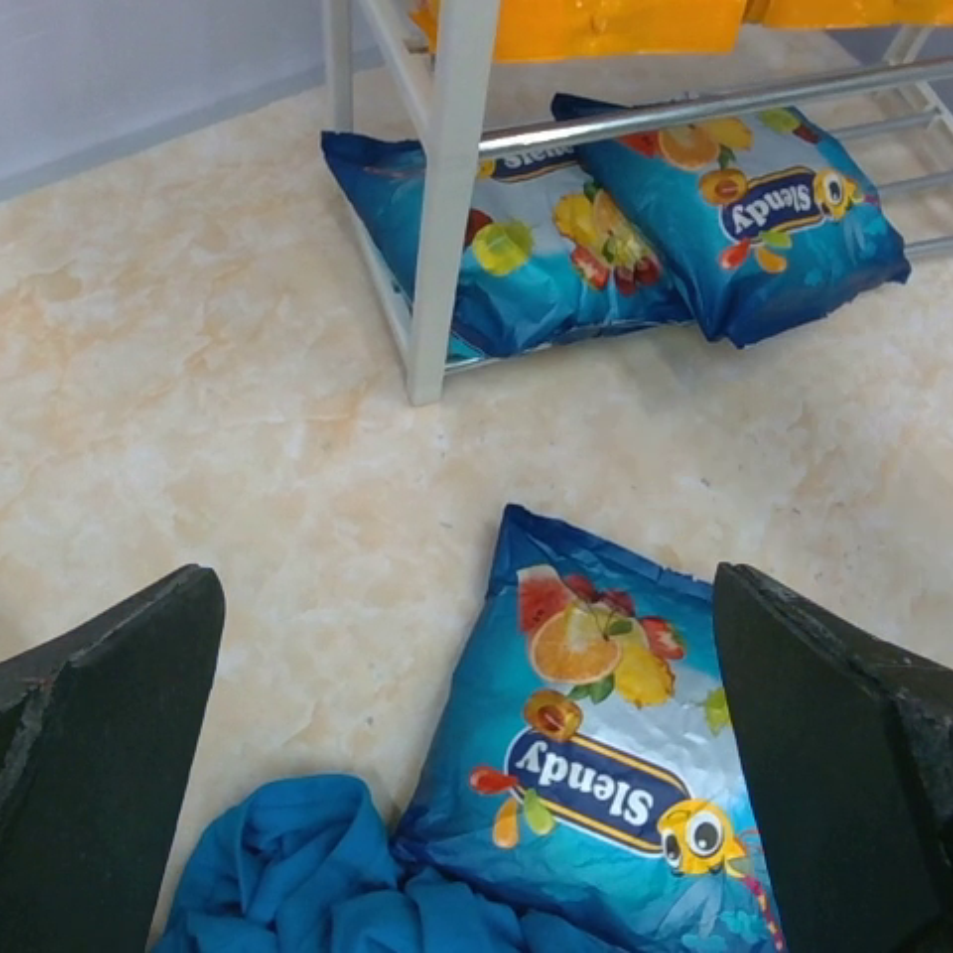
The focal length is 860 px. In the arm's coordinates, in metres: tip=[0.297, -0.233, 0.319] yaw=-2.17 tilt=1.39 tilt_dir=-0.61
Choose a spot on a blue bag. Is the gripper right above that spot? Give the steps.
Blue bag: pixel (578, 813)
Going straight down, the gripper lands at: (414, 817)
Error right in the image ≈ 0.072 m
Error up in the image ≈ 0.002 m
Image right, in the arm's axes = (cos(yaw), sin(yaw)) = (cos(-2.17), sin(-2.17)) = (-0.564, -0.826)
Image up, in the arm's axes = (-sin(yaw), cos(yaw)) = (0.826, -0.564)
Move = error right · image right + error up · image up = 0.072 · (-0.564, -0.826) + 0.002 · (0.826, -0.564) = (-0.039, -0.061) m
Target = tip + move = (0.297, -0.233) + (-0.039, -0.061) = (0.258, -0.294) m
Distance to move = √((-0.039)² + (-0.061)²) = 0.072 m
Lined up (within 0.02 m)? 0.072 ≥ 0.02, so no
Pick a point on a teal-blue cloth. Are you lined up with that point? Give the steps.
Teal-blue cloth: pixel (292, 888)
Going straight down, the gripper lands at: (414, 817)
Error right in the image ≈ -0.051 m
Error up in the image ≈ -0.029 m
Image right, in the arm's axes = (cos(yaw), sin(yaw)) = (cos(-2.17), sin(-2.17)) = (-0.564, -0.826)
Image up, in the arm's axes = (-sin(yaw), cos(yaw)) = (0.826, -0.564)
Move = error right · image right + error up · image up = -0.051 · (-0.564, -0.826) + (-0.029) · (0.826, -0.564) = (0.005, 0.058) m
Target = tip + move = (0.297, -0.233) + (0.005, 0.058) = (0.302, -0.175) m
Distance to move = √(0.005² + 0.058²) = 0.058 m
Lined up (within 0.02 m)? 0.058 ≥ 0.02, so no
